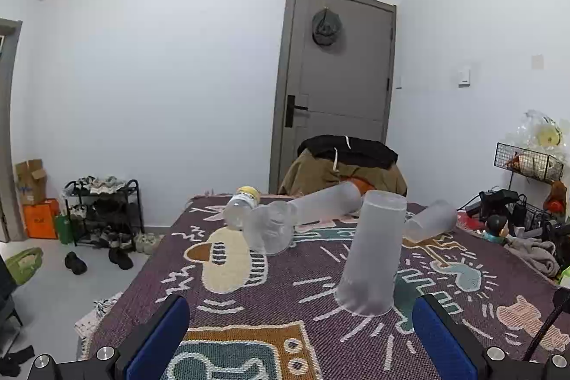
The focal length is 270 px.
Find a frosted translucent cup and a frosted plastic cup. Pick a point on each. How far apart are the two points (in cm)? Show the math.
Frosted translucent cup: at (269, 224), depth ≈ 44.8 cm
Frosted plastic cup: at (365, 287), depth ≈ 32.0 cm
Offset in the image plane ≈ 15.3 cm
Depth offset = 44.8 − 32.0 = 12.8 cm
Distance = √(offset in the image plane² + depth offset²) = √(15.3² + 12.8²) = 19.9 cm
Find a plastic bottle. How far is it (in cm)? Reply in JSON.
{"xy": [245, 199], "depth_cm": 54.9}
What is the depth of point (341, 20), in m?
1.57
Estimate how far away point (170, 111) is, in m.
1.63
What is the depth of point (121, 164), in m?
1.69
